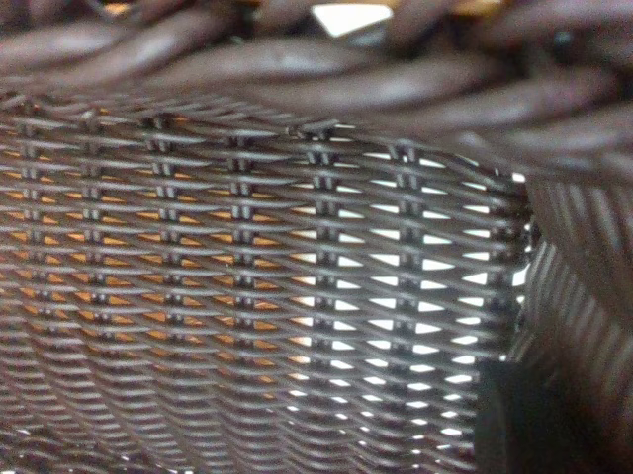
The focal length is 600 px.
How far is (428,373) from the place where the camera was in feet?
0.546
